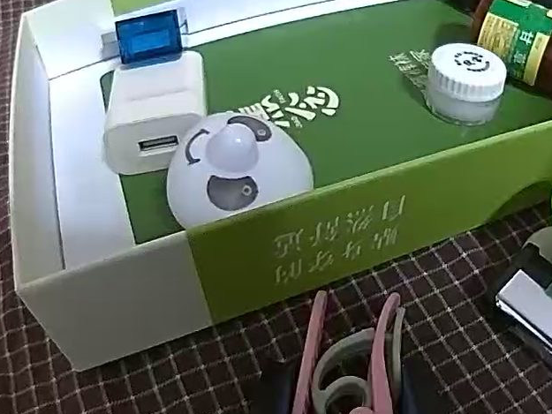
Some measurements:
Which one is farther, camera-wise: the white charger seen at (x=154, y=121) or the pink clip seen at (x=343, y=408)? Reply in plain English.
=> The white charger is further away.
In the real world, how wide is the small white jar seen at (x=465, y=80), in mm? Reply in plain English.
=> Roughly 27 millimeters.
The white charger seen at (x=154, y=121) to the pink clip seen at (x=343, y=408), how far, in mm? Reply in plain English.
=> 97 millimeters or so.
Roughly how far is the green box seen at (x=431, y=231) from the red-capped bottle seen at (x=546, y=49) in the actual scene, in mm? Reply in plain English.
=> Best guess: 89 millimeters.
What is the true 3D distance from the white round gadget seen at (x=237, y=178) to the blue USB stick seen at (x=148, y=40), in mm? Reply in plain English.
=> Around 68 millimeters.
